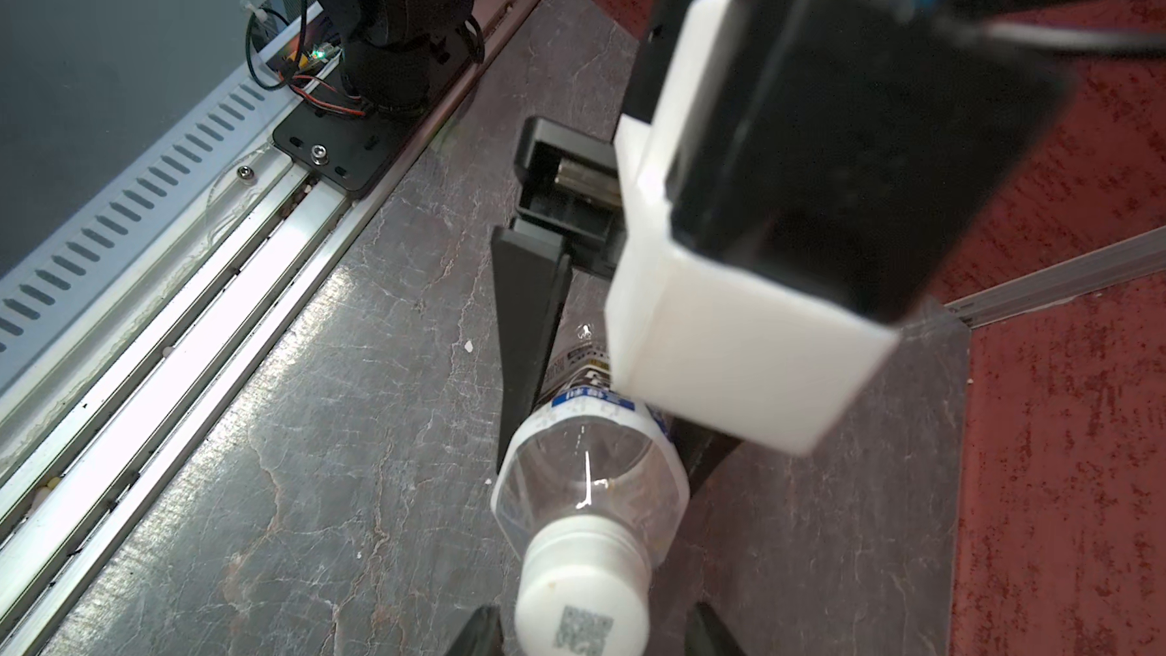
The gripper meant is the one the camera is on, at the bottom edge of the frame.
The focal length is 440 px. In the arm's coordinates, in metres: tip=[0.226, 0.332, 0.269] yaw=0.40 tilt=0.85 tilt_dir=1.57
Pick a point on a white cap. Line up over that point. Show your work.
White cap: at (581, 611)
Spot straight below the gripper: (592, 632)
Offset right in the image ≈ -0.005 m
Offset up in the image ≈ 0.005 m
Image right, in the arm's axes = (cos(yaw), sin(yaw)) = (cos(0.40), sin(0.40)) = (0.921, 0.389)
Image up, in the arm's axes = (-sin(yaw), cos(yaw)) = (-0.389, 0.921)
Move = offset right × image right + offset up × image up = -0.005 × (0.921, 0.389) + 0.005 × (-0.389, 0.921) = (-0.007, 0.003) m
New position = tip + move = (0.226, 0.332) + (-0.007, 0.003) = (0.219, 0.335) m
Length of the move = √((-0.007)² + 0.003²) = 0.008 m
Lined up to begin with (within 0.02 m)? 0.008 < 0.02, so yes
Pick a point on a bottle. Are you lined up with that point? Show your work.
Bottle: at (559, 527)
Spot straight below the gripper: (592, 632)
Offset right in the image ≈ -0.008 m
Offset up in the image ≈ 0.021 m
Image right, in the arm's axes = (cos(yaw), sin(yaw)) = (cos(0.40), sin(0.40)) = (0.921, 0.389)
Image up, in the arm's axes = (-sin(yaw), cos(yaw)) = (-0.389, 0.921)
Move = offset right × image right + offset up × image up = -0.008 × (0.921, 0.389) + 0.021 × (-0.389, 0.921) = (-0.016, 0.016) m
New position = tip + move = (0.226, 0.332) + (-0.016, 0.016) = (0.210, 0.348) m
Length of the move = √((-0.016)² + 0.016²) = 0.023 m
Lined up (within 0.02 m)? 0.023 ≥ 0.02, so no
